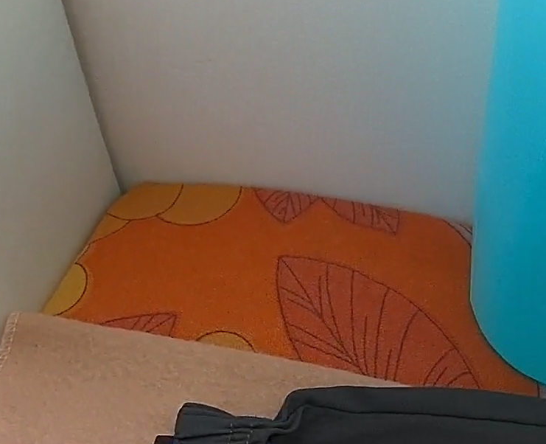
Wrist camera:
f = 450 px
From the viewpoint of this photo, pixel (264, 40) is 178mm away.
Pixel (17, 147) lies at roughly 168mm from the camera.
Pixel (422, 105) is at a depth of 179mm.
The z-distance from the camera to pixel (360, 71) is 177mm.
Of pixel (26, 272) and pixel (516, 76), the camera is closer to pixel (516, 76).
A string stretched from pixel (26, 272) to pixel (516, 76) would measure 197mm.
